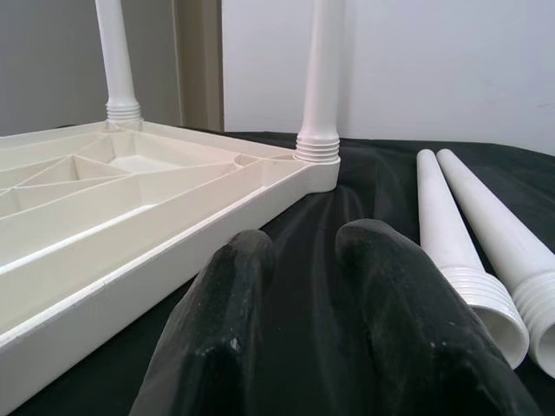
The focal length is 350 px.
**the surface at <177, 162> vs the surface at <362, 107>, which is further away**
Farther: the surface at <362, 107>

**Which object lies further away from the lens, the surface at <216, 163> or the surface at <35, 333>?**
The surface at <216, 163> sits farther back.

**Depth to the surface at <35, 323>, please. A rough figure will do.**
Roughly 13 centimeters from the viewpoint.

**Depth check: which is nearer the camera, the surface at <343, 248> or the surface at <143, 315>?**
Looks like the surface at <343, 248>.

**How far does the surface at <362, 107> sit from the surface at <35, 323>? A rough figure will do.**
That's roughly 51 centimeters.

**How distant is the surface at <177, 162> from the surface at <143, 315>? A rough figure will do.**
Approximately 26 centimeters.

